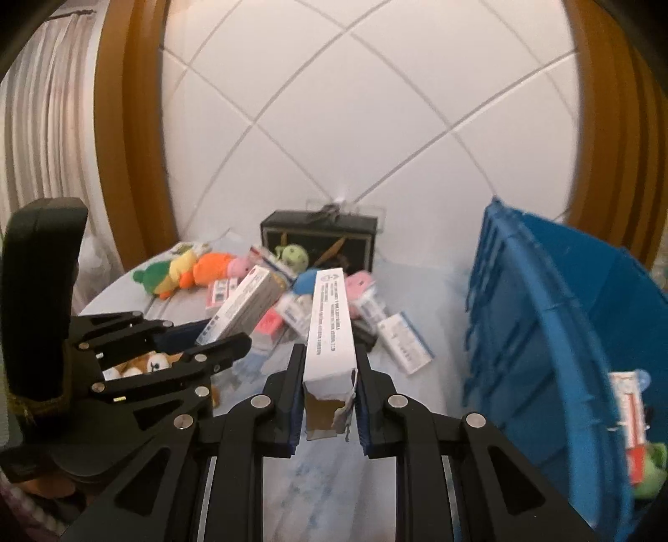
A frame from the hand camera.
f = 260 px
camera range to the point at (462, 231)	69.8cm
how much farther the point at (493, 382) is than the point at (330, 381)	13.5cm
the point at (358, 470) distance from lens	29.9cm
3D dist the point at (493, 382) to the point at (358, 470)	22.5cm
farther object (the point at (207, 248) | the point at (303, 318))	The point at (207, 248)
